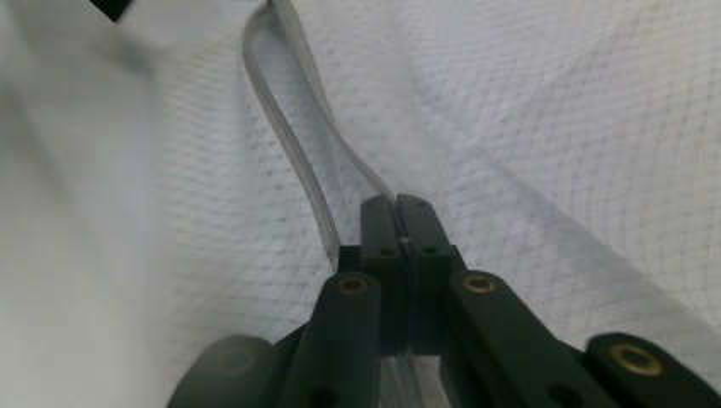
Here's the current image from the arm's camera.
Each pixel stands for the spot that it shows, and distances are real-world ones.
Q: Kindly provide the distance between the spot at pixel (512,220) and the spot at pixel (439,215).
A: ~2.7cm
Q: How long would a straight line from the spot at pixel (187,235) to the spot at pixel (24,191) be?
A: ~9.6cm
Q: Could you work out the distance between the spot at pixel (56,80) and the spot at pixel (709,259)?
A: ~30.9cm
